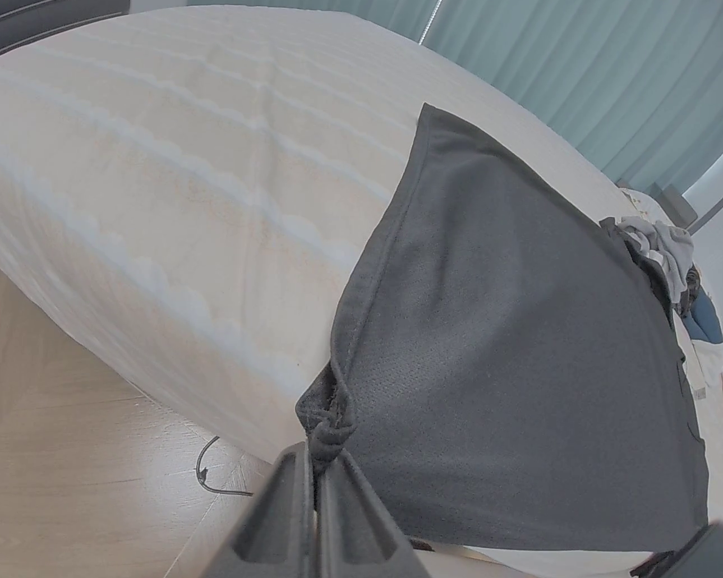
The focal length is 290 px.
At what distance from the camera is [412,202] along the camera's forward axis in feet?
0.72

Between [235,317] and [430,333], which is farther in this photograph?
[430,333]

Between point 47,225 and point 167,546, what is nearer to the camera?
point 47,225

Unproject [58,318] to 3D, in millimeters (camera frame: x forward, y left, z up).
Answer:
(215, 332, -30)

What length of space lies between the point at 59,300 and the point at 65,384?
34.6cm

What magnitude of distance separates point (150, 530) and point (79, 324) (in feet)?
1.23

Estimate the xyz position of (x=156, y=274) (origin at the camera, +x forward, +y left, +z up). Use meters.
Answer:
(0.126, 0.104, 0.008)

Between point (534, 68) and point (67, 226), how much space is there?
183.7 cm

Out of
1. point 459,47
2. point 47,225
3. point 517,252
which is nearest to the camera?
point 47,225

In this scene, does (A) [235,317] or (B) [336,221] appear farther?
(B) [336,221]

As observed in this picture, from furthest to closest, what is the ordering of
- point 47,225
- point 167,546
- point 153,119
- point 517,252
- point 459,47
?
1. point 459,47
2. point 167,546
3. point 517,252
4. point 153,119
5. point 47,225

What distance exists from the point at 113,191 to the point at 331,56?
0.43 metres

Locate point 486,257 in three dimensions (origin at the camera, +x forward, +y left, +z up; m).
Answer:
(0.215, -0.094, 0.024)

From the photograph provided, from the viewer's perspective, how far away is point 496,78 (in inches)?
50.03

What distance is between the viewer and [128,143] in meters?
0.15

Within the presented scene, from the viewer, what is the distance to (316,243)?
16.5 cm

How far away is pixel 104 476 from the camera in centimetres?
30.1

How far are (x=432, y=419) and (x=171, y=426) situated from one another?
0.48 m

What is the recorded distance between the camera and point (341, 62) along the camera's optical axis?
398 mm

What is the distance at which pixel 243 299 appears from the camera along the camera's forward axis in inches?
5.25

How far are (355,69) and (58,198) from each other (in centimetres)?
43.9

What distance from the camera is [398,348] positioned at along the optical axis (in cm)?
14.5

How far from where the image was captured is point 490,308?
18.6 cm
